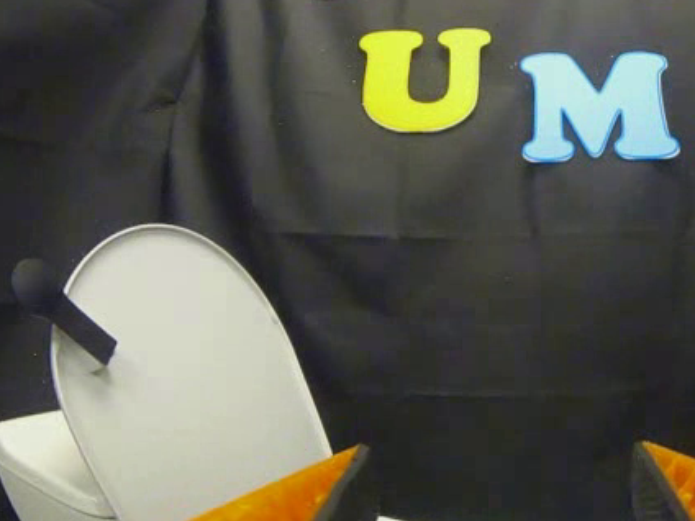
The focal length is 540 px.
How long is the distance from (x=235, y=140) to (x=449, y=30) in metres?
0.587

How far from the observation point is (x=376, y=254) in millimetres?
1172

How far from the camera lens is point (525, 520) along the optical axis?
3.610 ft

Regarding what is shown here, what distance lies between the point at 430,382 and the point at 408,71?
807 millimetres

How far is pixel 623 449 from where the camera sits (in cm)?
103.3

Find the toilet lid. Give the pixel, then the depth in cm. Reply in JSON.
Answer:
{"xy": [186, 385], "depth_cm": 47.9}

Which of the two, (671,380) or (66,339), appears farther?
(671,380)

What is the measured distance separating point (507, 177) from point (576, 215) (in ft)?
0.581

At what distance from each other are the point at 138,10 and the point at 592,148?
1.148m

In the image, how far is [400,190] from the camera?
3.810 ft

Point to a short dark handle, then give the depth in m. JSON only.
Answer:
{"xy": [61, 310], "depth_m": 0.360}

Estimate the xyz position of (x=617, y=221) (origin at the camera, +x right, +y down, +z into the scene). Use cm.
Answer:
(56.8, -9.2, 103.4)

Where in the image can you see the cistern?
[38, 477]

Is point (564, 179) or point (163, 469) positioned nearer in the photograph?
point (163, 469)

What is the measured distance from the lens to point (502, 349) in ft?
3.623

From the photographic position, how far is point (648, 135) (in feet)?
3.311

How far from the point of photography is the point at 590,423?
3.454 ft

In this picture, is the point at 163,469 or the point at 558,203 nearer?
the point at 163,469

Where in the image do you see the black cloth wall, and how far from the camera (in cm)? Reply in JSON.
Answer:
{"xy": [504, 321], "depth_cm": 110.3}

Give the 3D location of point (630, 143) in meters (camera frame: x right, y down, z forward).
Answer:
(0.604, -0.295, 1.022)

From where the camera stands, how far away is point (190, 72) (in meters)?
1.285
